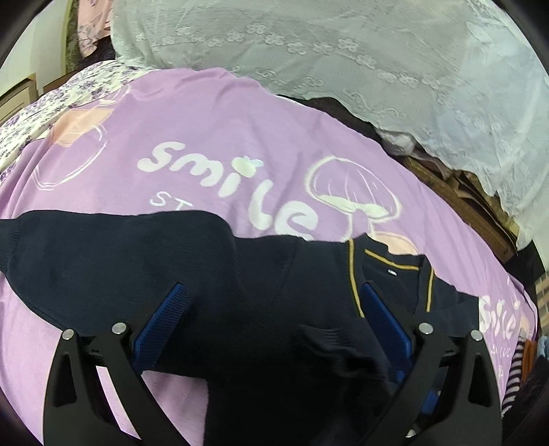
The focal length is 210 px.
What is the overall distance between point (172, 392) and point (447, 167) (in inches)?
26.63

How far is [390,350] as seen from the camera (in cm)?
6.8

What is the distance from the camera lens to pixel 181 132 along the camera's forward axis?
26.4 cm

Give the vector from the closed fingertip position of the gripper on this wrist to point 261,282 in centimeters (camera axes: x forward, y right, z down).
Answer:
(3.5, -0.8, 1.2)

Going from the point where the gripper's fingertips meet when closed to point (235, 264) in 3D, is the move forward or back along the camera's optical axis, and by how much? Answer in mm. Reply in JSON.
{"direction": "forward", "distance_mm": 31}

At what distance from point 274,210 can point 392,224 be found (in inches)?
7.17

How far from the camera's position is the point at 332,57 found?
37.2 cm

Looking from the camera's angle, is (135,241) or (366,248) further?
(366,248)

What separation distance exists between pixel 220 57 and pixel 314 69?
10.11 inches

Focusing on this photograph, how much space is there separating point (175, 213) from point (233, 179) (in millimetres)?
89

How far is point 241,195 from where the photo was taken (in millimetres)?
220

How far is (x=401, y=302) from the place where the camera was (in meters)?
0.20

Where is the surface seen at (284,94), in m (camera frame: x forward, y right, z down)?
(0.480, 0.033, -0.343)

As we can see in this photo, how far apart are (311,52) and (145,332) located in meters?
0.57

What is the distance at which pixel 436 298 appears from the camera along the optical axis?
0.21 metres

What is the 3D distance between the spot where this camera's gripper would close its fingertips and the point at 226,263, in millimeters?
42

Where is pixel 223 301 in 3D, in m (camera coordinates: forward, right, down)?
(0.139, -0.034, 0.054)

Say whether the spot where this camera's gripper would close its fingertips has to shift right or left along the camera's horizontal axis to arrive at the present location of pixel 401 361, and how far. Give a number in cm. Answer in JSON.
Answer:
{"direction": "right", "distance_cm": 5.1}

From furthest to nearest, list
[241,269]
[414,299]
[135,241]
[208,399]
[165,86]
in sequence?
1. [165,86]
2. [414,299]
3. [241,269]
4. [135,241]
5. [208,399]

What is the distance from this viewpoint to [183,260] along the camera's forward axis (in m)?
0.14

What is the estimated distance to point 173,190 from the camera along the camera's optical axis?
19.5 centimetres

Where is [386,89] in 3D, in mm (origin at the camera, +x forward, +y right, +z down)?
(377, 277, -328)

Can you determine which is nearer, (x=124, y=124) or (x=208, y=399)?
(x=208, y=399)

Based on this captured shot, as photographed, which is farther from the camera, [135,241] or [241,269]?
[241,269]

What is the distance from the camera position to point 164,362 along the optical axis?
10.1 cm

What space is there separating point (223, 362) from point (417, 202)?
0.36m

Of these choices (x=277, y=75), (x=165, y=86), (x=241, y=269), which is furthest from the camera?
(x=277, y=75)
